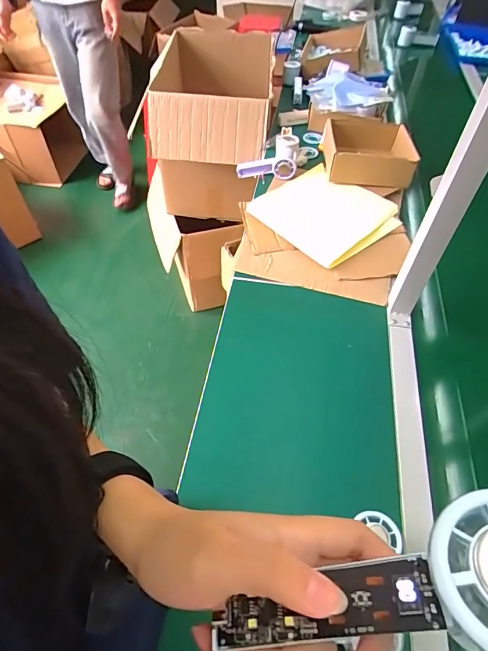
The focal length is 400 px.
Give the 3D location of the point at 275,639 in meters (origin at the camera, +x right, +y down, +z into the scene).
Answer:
(0.013, 0.130, 0.165)

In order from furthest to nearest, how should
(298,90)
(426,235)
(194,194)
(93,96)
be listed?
(93,96) → (194,194) → (298,90) → (426,235)

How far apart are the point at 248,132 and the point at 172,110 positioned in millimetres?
219

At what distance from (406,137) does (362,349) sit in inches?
25.15

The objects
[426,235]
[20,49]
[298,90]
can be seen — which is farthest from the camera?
[20,49]

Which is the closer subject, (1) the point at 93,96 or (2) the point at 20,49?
(1) the point at 93,96

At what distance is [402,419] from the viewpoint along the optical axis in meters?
0.667

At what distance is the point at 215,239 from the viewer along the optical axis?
1271 mm

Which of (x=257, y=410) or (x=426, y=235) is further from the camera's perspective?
(x=257, y=410)

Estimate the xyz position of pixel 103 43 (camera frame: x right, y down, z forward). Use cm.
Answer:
(-51.9, -104.2, 147.7)

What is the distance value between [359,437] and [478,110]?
1.646ft

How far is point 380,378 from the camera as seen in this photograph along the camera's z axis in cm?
67.5

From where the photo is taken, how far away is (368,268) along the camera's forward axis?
78.5cm

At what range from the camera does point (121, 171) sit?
1969 millimetres

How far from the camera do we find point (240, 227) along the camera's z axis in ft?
4.313

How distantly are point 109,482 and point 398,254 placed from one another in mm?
734

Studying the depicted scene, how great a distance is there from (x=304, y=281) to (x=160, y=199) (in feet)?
2.771

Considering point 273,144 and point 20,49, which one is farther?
point 20,49

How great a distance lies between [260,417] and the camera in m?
0.715

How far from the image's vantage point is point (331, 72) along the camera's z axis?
3.779ft

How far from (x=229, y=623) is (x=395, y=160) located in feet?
3.043

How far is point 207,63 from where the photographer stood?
1390 mm

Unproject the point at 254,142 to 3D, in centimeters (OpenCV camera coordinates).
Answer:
(2.8, -50.2, 109.3)
